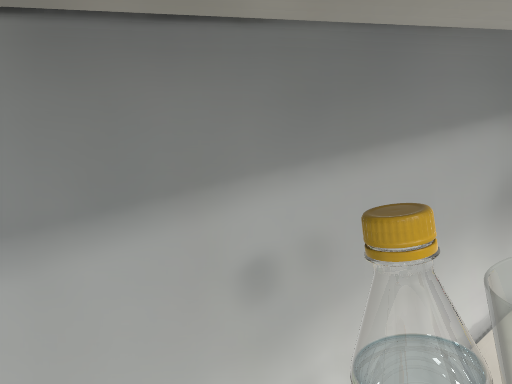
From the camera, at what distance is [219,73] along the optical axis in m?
0.25

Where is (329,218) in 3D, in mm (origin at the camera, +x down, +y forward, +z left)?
(21, 310, -58)

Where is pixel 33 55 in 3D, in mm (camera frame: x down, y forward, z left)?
(-65, 188, 106)

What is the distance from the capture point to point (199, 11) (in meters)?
0.21

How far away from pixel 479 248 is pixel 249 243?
1.095 ft

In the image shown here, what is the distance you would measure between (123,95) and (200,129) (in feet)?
0.16

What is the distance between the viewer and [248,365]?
0.26m

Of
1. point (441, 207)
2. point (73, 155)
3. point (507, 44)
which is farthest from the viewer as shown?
point (507, 44)

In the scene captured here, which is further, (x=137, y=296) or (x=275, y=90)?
(x=275, y=90)

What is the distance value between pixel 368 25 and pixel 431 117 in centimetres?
12.2

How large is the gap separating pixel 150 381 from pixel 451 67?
1.350 feet

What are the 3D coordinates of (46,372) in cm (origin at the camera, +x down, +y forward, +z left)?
(8.8, 19.2, 10.2)

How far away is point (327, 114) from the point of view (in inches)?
12.12

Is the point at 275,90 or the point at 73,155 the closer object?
the point at 73,155

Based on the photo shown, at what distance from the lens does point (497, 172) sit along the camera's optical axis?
48.9cm

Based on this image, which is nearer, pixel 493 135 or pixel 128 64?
pixel 128 64

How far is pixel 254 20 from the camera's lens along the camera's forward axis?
0.27 metres

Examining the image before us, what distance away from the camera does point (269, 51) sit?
0.27 m

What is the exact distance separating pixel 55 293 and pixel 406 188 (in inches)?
12.01

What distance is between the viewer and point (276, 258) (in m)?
0.28

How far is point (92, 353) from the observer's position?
0.20 m

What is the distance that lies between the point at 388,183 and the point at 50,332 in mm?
285

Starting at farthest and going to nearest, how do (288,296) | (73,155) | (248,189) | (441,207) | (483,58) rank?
1. (483,58)
2. (441,207)
3. (288,296)
4. (248,189)
5. (73,155)
